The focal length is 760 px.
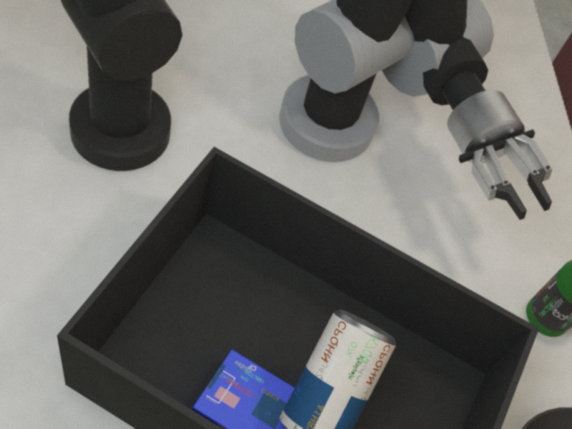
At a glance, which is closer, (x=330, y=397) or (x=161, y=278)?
(x=330, y=397)

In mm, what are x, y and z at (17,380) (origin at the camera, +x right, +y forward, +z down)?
(-267, 760, 164)

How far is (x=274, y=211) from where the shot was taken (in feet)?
2.725

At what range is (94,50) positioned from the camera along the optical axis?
752 millimetres

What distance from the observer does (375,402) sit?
811mm

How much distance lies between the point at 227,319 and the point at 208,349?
41 mm

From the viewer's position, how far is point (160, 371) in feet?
2.584

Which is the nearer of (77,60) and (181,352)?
(181,352)

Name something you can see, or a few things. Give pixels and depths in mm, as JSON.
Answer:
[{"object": "box", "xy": [244, 396], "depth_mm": 759}]

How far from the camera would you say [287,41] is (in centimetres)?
108.8

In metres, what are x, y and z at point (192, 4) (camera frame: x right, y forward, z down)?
(-0.134, 1.096, -0.301)

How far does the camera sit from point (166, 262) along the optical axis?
2.794 ft

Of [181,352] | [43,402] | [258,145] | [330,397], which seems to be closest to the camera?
[330,397]

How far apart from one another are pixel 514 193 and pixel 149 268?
0.393 metres

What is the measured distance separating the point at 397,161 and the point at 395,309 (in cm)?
23.3

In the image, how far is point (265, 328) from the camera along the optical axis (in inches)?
32.87

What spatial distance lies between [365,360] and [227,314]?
0.197 metres

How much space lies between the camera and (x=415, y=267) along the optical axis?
0.776m
